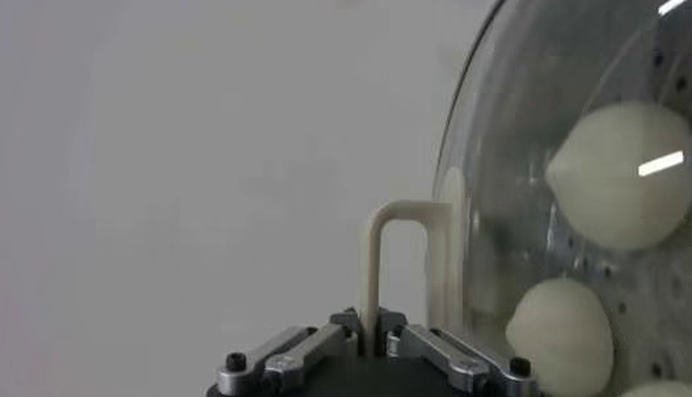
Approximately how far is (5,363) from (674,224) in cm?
64.7

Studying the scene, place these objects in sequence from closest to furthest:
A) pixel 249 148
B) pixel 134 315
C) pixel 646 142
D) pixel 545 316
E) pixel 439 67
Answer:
pixel 646 142, pixel 545 316, pixel 134 315, pixel 249 148, pixel 439 67

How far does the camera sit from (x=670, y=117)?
22.1 centimetres

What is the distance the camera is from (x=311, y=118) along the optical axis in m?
0.600

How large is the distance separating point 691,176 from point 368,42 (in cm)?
50.8

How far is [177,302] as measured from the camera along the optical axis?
1.686 ft

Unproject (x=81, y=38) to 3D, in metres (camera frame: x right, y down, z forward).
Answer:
(-0.383, -0.231, 0.629)

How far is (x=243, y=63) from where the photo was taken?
634mm

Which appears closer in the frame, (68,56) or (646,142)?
(646,142)

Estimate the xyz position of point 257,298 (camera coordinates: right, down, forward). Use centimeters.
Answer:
(-10.6, 12.0, 51.5)

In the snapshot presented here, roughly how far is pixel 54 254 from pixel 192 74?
0.983ft

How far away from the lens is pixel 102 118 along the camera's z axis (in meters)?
0.592

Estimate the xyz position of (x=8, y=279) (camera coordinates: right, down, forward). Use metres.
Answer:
(-0.410, 0.099, 0.518)

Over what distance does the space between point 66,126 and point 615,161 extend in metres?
0.638

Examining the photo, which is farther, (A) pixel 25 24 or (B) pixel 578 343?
(A) pixel 25 24

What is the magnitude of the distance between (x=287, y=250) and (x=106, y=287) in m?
0.223

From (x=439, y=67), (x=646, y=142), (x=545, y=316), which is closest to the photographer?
(x=646, y=142)

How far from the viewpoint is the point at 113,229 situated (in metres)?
0.543

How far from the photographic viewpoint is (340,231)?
54.4cm

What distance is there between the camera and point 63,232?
53.9 centimetres

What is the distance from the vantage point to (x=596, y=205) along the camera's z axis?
236 mm

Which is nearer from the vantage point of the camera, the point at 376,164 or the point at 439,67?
the point at 376,164

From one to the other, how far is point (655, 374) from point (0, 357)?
631mm
